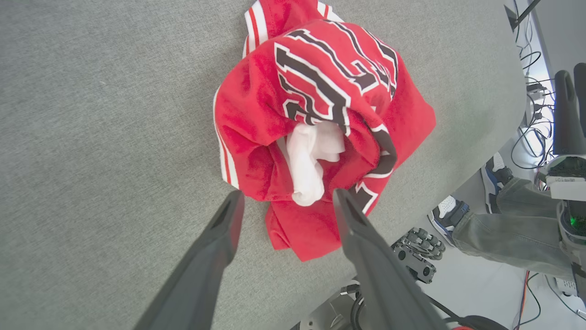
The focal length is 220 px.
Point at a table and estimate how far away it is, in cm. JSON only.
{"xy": [92, 137], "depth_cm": 16.3}
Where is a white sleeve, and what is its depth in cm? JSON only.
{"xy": [311, 156], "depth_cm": 14.5}
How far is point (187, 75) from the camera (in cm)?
18.4
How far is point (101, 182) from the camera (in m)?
0.165
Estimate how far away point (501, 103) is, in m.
0.351
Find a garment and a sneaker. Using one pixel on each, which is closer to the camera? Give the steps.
Garment: at (246, 137), depth ≈ 14.8 cm
Sneaker: at (447, 209), depth ≈ 75.7 cm
Depths: 14.8 < 75.7
Closer: garment
